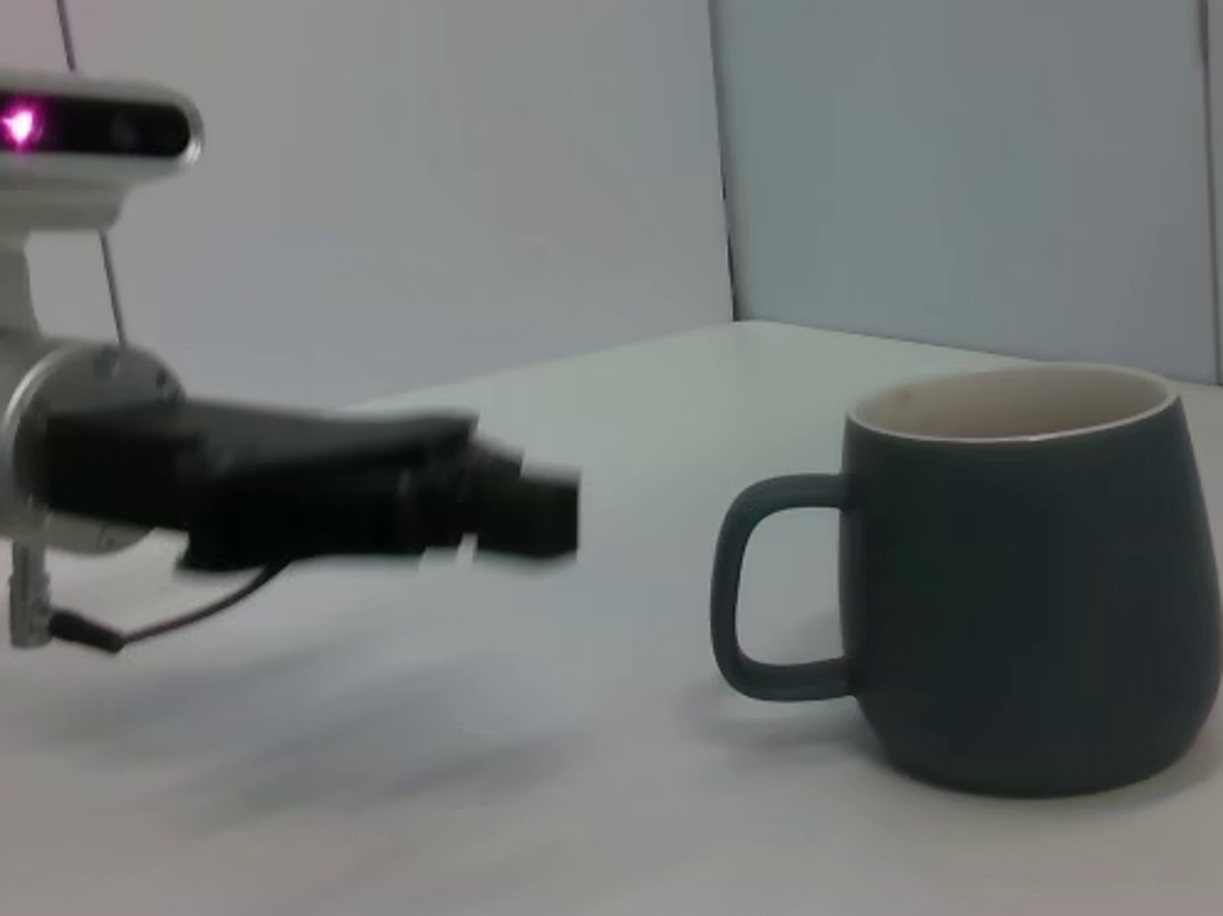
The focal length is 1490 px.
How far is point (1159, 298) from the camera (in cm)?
70.3
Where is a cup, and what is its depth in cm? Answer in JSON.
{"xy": [1031, 592], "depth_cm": 35.0}
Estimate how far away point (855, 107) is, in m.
0.852
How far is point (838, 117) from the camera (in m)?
0.867
